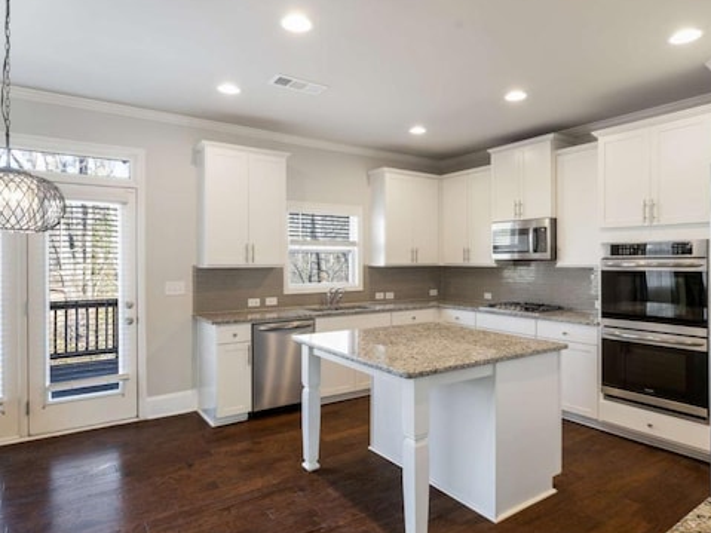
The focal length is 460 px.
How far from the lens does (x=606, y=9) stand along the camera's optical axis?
92.9 inches

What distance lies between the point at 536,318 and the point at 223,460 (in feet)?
9.38

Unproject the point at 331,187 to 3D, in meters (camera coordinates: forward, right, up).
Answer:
(5.32, -0.26, 0.89)

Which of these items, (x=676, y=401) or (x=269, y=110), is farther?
(x=269, y=110)

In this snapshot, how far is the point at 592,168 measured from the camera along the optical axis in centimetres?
405

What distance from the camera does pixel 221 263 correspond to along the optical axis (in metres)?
4.37

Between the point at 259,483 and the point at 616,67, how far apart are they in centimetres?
366

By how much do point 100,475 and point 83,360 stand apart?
121 cm

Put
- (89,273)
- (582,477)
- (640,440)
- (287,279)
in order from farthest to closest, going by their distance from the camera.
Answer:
(287,279) → (89,273) → (640,440) → (582,477)

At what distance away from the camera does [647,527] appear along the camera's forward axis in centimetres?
231

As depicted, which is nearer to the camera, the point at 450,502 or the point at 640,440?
the point at 450,502

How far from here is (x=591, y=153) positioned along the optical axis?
4.05 metres

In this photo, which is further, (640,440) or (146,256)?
(146,256)

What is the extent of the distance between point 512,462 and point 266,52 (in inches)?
114

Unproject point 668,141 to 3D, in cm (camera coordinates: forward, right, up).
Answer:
(331, 235, 94)

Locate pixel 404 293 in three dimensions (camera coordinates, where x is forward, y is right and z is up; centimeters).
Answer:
(590, 64, -34)

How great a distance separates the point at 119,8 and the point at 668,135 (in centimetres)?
368

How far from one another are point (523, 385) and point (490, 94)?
235cm

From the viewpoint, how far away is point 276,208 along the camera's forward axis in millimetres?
4645

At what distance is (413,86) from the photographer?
11.6ft

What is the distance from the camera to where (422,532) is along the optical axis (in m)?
2.22

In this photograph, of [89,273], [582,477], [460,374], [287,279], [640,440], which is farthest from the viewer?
[287,279]

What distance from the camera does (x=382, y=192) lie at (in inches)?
212
